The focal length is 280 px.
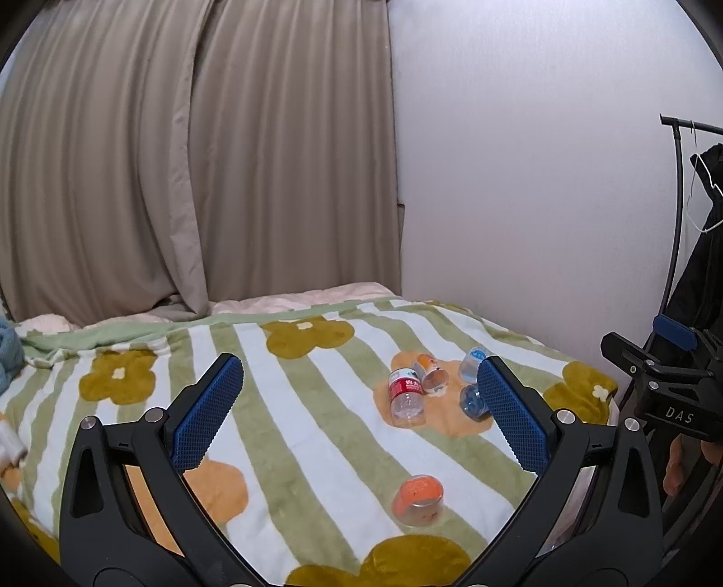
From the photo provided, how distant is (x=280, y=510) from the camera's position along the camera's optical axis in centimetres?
27.5

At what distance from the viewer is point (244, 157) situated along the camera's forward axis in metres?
1.01

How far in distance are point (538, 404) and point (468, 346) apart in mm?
684

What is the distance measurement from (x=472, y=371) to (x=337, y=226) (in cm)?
92.2

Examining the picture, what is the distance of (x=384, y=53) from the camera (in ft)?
3.67

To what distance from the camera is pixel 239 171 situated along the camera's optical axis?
101.1 centimetres

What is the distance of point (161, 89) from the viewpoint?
676 mm

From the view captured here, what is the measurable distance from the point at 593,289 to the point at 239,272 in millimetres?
1284

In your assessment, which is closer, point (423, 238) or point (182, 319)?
point (182, 319)

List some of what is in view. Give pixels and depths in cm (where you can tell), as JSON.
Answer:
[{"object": "orange label", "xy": [418, 495], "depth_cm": 27.0}, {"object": "light blue cloth", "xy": [9, 357]}, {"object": "striped floral blanket", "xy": [316, 434], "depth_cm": 44.6}]

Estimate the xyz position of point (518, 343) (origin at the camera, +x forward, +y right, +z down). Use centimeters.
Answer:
(67.6, 43.8, 17.7)

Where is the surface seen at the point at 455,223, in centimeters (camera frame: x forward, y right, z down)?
(104.4, 36.9, -22.3)

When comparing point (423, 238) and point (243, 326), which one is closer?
point (243, 326)

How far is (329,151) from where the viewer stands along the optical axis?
1.16m

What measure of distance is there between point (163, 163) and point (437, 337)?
42.09 inches

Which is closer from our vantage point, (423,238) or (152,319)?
(152,319)

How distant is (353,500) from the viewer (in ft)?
0.99

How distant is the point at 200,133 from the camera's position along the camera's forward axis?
0.88 m
